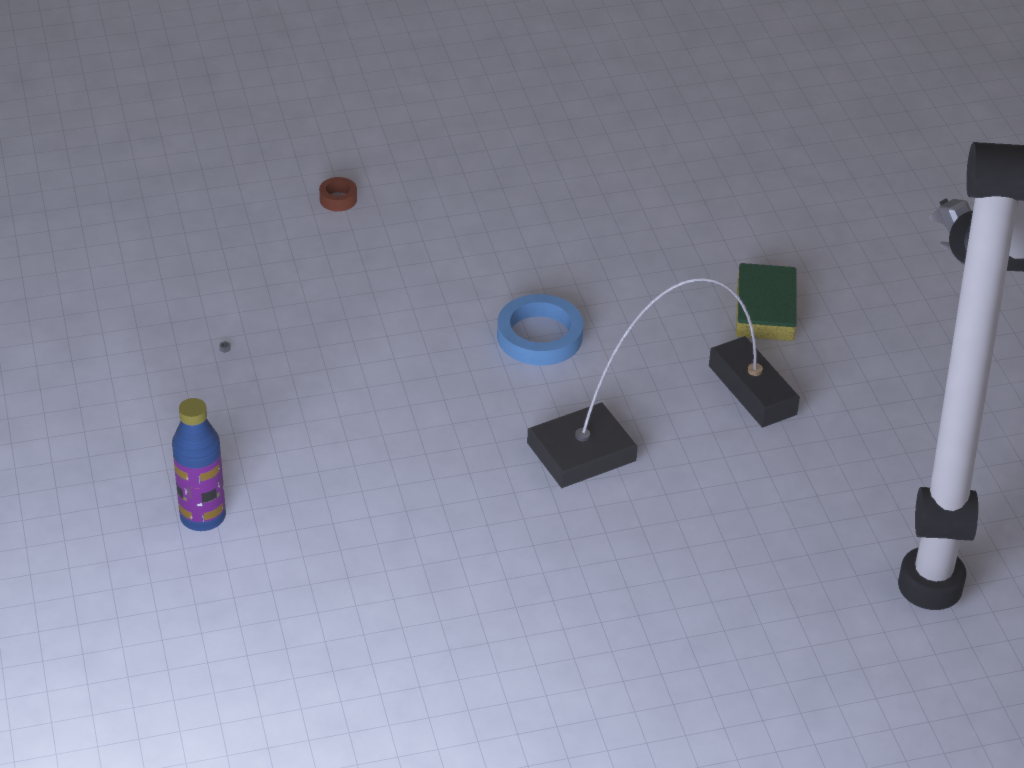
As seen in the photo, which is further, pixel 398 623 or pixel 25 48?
pixel 25 48

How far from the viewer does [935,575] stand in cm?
253.3

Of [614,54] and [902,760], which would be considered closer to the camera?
[902,760]

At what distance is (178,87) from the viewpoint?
10.625 feet

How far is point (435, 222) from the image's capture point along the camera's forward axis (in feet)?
9.95

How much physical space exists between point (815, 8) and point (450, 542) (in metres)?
1.22

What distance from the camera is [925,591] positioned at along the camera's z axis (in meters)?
2.53

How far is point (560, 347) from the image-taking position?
9.259ft

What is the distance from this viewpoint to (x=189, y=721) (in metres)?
2.41

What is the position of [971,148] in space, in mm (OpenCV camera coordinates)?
(460, -236, 2300)

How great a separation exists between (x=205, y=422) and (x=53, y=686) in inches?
12.93

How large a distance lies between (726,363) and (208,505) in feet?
2.15

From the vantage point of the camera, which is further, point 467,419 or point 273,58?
point 273,58

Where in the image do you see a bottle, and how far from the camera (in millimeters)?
[198, 468], 2546 millimeters

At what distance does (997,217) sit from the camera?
2.29m

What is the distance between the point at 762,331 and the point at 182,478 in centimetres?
76.5

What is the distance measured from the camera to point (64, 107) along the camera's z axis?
3.20 metres

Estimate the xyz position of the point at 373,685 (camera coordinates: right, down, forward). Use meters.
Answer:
(-0.148, 0.322, 2.456)
